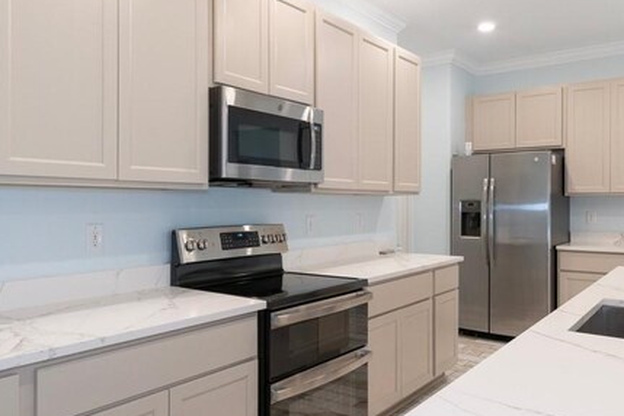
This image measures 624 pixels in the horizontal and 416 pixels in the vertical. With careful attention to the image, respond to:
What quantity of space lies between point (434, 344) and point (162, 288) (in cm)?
191

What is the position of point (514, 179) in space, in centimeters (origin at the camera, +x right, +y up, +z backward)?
(181, 25, -449)

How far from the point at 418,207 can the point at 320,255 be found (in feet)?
6.98

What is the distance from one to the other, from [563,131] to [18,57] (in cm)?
451

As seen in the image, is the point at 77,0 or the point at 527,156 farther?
the point at 527,156

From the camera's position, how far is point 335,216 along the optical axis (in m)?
3.52

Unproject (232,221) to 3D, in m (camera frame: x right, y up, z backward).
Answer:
(-0.43, -0.07, -2.71)

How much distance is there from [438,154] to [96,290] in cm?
375

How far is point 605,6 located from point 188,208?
3.46 m

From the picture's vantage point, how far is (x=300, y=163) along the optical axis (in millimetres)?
2642

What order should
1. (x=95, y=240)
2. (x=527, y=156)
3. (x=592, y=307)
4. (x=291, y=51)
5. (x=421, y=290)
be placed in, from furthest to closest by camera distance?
1. (x=527, y=156)
2. (x=421, y=290)
3. (x=291, y=51)
4. (x=95, y=240)
5. (x=592, y=307)

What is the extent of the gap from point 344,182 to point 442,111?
7.95 ft

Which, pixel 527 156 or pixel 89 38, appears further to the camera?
pixel 527 156

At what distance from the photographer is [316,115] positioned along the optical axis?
9.01 feet

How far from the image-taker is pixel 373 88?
3.31 meters

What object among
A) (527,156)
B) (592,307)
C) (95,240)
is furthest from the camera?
(527,156)

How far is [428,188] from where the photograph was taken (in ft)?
16.8

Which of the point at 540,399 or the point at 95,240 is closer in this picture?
the point at 540,399

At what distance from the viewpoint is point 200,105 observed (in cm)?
219

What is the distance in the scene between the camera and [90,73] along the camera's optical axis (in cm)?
182

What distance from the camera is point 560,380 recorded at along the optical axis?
1.06 metres

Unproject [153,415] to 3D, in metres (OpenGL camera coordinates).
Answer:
(-0.51, -0.67, -1.66)

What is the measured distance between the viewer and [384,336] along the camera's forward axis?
2.85 m
